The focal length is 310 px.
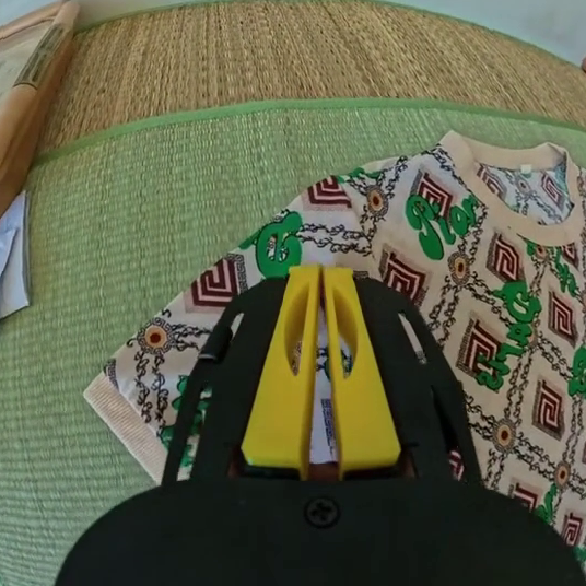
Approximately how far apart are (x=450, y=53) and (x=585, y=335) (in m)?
0.546

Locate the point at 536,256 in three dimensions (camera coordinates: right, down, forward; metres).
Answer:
(0.296, -0.043, 0.298)

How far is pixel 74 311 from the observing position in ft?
0.827

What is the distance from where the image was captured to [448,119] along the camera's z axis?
35.7 cm

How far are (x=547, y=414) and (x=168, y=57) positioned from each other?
688 mm

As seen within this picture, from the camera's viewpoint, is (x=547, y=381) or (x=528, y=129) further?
(x=528, y=129)

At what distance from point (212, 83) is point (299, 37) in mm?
181

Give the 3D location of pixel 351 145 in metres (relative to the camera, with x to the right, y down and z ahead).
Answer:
(0.065, -0.170, 0.325)

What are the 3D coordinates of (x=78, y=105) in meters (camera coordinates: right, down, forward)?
(-0.314, -0.258, 0.328)

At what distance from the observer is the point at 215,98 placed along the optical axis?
33.8 centimetres

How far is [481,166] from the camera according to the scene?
0.329m

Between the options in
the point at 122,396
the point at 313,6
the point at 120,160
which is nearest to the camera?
the point at 122,396

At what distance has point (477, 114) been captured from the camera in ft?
1.215

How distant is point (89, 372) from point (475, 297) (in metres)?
0.375

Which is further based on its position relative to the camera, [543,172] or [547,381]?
[543,172]

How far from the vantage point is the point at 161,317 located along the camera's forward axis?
25.1cm

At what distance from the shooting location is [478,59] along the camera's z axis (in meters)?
0.432

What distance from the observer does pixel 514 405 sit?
0.248 meters

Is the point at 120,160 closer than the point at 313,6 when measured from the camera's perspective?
Yes

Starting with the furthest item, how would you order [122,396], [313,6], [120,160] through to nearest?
1. [313,6]
2. [120,160]
3. [122,396]

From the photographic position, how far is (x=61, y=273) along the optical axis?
0.855ft

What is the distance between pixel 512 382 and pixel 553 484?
0.145 metres

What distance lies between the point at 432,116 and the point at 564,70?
2.392 feet
